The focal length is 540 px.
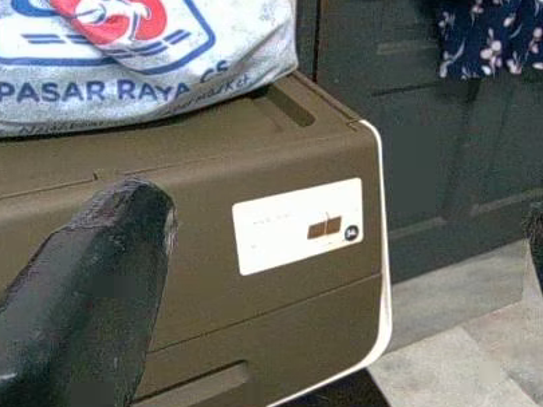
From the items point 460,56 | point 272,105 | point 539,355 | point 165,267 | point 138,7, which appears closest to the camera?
point 165,267

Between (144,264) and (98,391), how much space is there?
0.067ft

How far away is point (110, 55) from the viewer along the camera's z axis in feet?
1.212

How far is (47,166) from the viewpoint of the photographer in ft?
1.185

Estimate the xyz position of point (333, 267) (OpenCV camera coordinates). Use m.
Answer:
(0.044, 0.045, 0.388)

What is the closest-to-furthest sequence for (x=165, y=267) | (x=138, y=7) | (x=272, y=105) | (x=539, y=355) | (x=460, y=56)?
1. (x=165, y=267)
2. (x=138, y=7)
3. (x=272, y=105)
4. (x=460, y=56)
5. (x=539, y=355)

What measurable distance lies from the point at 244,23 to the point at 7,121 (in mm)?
181

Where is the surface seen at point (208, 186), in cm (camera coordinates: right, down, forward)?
(-3.8, -1.0, 33.5)

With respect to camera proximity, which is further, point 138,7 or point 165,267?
point 138,7

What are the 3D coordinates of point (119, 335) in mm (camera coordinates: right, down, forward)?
(-20, 18, 76)

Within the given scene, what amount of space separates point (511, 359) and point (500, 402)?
4.14 inches

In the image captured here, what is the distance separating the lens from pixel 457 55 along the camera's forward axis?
2.884 feet

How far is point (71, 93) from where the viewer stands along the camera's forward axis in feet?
1.253

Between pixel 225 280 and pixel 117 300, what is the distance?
28.2 cm

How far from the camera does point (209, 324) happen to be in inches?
14.06

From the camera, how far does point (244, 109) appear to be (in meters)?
0.444

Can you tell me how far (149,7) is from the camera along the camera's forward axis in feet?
1.201

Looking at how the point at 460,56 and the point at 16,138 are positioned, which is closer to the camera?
the point at 16,138

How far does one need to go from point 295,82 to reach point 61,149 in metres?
0.192

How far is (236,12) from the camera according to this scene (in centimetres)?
40.7

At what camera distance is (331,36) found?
82.3 cm

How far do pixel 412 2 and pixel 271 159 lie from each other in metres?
0.617

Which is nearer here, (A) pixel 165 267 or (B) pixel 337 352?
(A) pixel 165 267
